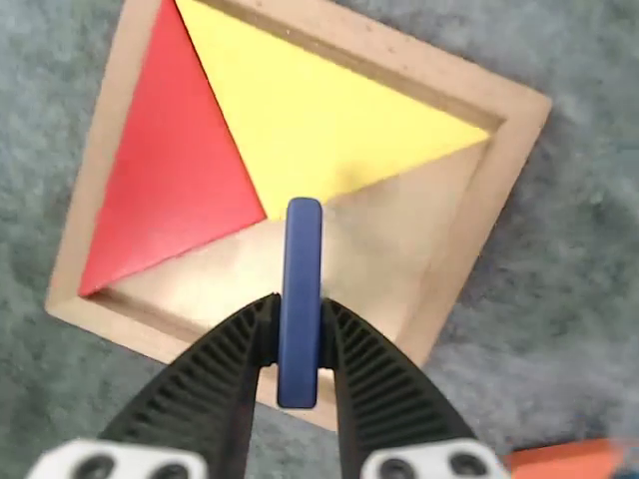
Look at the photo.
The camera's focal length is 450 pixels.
### Tell me the distance between the camera and the yellow triangle at <319, 131>.
1. 492 millimetres
2. 264 millimetres
3. 141 millimetres
4. 76 millimetres
3. 141 millimetres

### Quick sanity check: the red triangle at <171, 191> more than 80 millimetres out from the camera?
1. No
2. Yes
2. Yes

### Tell me how far into the scene the point at <62, 49> sits, measured from the camera.
1. 277 millimetres
2. 149 millimetres
2. 149 millimetres

### From this vantage point, how far off is the point at <199, 65>?
1. 302 millimetres
2. 140 millimetres
2. 140 millimetres

### Estimate the camera's range to the point at <634, 74>.
1. 83 millimetres
2. 133 millimetres
2. 133 millimetres

### What's the z-distance of the point at <240, 105> from the camera?
1. 603 millimetres
2. 141 millimetres
3. 68 millimetres
4. 292 millimetres
2. 141 millimetres

### How far from the camera would you say the point at <337, 192> is?
1. 260 millimetres
2. 464 millimetres
3. 146 millimetres
3. 146 millimetres

